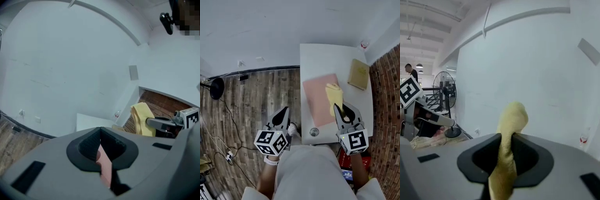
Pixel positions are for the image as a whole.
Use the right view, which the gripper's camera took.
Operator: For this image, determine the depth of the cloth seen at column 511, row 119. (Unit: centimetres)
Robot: 10.8 centimetres
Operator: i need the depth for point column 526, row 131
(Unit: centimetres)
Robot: 72.1 centimetres
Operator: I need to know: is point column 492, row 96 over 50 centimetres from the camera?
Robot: yes
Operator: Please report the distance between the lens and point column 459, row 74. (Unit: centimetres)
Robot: 160.7 centimetres
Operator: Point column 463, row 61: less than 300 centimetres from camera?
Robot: yes
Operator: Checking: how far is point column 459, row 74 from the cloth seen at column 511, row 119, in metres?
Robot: 1.913 metres
